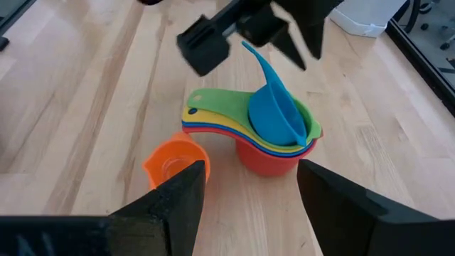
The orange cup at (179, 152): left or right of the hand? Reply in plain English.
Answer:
In this image, the orange cup at (179, 152) sits on the gripper's left.
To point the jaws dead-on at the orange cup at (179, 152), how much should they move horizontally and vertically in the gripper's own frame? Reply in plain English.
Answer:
The in-plane displacement from the gripper axis to the orange cup at (179, 152) amounts to 6.3 cm to the left and 5.2 cm down.
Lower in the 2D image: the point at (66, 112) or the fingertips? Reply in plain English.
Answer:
The fingertips are lower in the 2D image.
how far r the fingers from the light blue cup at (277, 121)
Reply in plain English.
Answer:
The straight-line distance between the gripper tips and the light blue cup at (277, 121) is 11.4 cm.
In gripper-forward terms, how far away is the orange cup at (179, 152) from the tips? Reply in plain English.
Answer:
Along where the gripper points, the separation between its tips and the orange cup at (179, 152) is 12.2 cm.
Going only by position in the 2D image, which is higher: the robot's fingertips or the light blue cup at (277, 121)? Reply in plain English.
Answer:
In the 2D image, the light blue cup at (277, 121) appears higher than the robot's fingertips.
